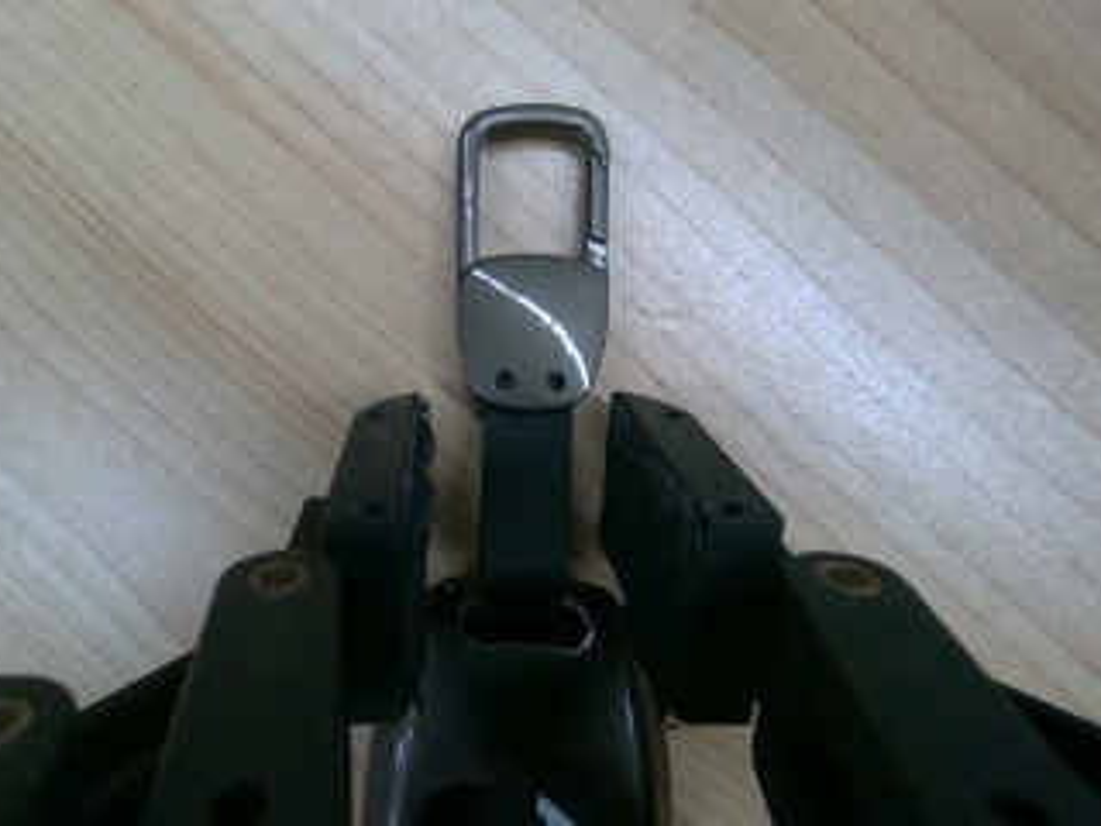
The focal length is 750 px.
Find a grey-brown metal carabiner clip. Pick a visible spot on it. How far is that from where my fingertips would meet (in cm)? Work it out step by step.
Where the fingertips would meet: pixel (512, 456), depth ≈ 11.2 cm
Grey-brown metal carabiner clip: pixel (531, 297), depth ≈ 10.2 cm
Forward = object depth − fingertip depth = 10.2 − 11.2 = -1.0 cm
Right of the fingertips ≈ 0.2 cm
Down from the fingertips ≈ -2.2 cm
Distance = √(forward² + right² + down²) = √((-1.0)² + 0.2² + (-2.2)²) = 2.4 cm
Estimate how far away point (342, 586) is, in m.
0.068
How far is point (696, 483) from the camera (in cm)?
7.2
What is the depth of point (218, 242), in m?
0.113
